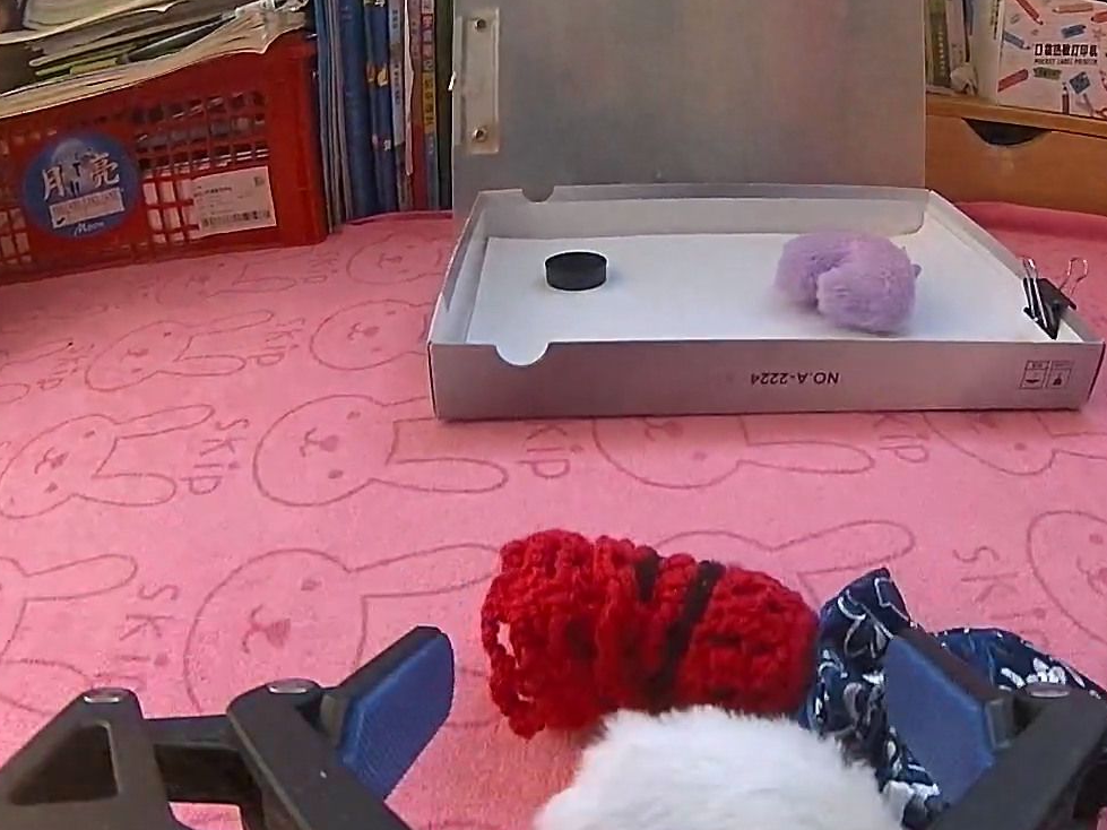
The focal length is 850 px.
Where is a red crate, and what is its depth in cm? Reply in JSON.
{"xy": [106, 175], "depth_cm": 47.3}
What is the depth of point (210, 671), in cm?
22.1
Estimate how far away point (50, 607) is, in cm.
23.3
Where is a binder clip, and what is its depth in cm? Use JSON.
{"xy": [1045, 297], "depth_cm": 38.9}
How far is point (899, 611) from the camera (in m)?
0.205
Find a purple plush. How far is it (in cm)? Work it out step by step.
Position in the image: (846, 281)
Edge pixels: (777, 266), (913, 292)
Size in the image = sqrt((913 - 777)^2 + (292 - 266)^2) = 138 px
Actual size: about 7.1 cm
Depth = focal length * actual size / size in the image = 850 * 7.1 / 138 = 43.7 cm
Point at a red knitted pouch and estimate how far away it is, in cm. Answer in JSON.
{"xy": [651, 630], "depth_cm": 19.6}
